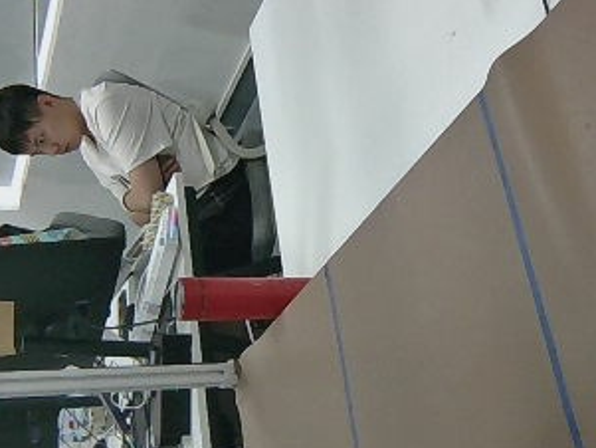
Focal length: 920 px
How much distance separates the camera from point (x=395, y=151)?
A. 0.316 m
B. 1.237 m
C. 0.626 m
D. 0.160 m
B

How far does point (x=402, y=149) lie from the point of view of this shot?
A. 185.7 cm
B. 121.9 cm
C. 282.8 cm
B

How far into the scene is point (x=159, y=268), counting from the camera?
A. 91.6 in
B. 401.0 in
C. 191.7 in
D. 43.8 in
A

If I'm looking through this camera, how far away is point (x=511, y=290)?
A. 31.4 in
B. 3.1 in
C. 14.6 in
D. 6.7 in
A

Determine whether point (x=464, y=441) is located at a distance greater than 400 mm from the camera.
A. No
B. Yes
B

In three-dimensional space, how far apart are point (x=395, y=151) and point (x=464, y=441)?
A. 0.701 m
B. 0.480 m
B

